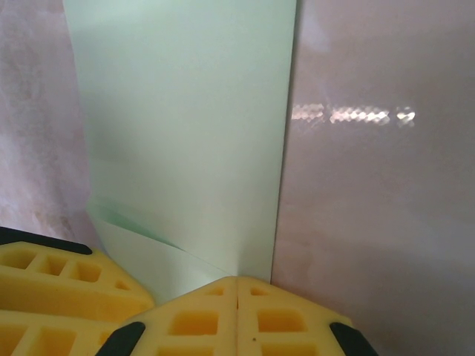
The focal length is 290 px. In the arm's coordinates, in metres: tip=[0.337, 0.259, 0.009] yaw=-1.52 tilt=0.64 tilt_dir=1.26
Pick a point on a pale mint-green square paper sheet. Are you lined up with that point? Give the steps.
Pale mint-green square paper sheet: pixel (183, 78)
Going straight down, the gripper lands at: (239, 291)
Error right in the image: about -0.017 m
Error up in the image: about 0.065 m
Image right, in the arm's axes = (cos(yaw), sin(yaw)) = (cos(-1.52), sin(-1.52)) = (0.051, -0.999)
Image up, in the arm's axes = (-sin(yaw), cos(yaw)) = (0.999, 0.051)
Move = error right * image right + error up * image up = -0.017 * (0.051, -0.999) + 0.065 * (0.999, 0.051) = (0.064, 0.020) m
New position = tip + move = (0.337, 0.259) + (0.064, 0.020) = (0.401, 0.279) m
Distance to move = sqrt(0.064^2 + 0.020^2) = 0.067 m
Lined up (within 0.02 m)? 0.067 >= 0.02, so no
